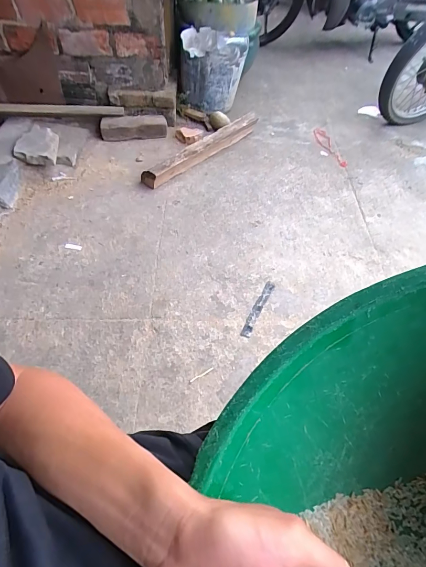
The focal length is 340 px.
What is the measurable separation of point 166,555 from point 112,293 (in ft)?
2.894

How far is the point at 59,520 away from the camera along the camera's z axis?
0.814 feet

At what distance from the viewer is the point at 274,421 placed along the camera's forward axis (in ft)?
0.958

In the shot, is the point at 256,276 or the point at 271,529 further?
the point at 256,276

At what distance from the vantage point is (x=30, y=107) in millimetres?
1443

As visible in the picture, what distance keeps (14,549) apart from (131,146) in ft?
5.051

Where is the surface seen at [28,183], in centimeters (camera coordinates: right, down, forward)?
(-70.4, -38.2, 129.7)

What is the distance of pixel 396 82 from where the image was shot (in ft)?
4.882

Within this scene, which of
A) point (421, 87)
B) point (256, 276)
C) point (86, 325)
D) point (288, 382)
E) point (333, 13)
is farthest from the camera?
point (333, 13)

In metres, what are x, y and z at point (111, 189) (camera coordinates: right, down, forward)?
(-0.381, -0.351, 1.278)

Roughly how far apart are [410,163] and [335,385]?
5.118ft

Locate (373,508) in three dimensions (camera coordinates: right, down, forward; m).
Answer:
(0.154, 0.215, 0.326)

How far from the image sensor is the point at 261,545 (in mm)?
189

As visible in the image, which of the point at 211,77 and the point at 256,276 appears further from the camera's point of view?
the point at 211,77

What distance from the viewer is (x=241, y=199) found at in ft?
4.274

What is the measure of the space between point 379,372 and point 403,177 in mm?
1420

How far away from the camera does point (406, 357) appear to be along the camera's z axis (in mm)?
303

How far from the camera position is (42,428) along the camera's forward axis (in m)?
0.292

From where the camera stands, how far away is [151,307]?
101.5cm

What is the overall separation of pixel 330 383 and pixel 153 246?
0.938 meters

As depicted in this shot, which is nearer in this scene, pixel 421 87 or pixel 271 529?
pixel 271 529

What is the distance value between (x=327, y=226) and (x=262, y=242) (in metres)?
0.271

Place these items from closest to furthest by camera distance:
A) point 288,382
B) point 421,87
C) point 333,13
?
point 288,382 → point 421,87 → point 333,13
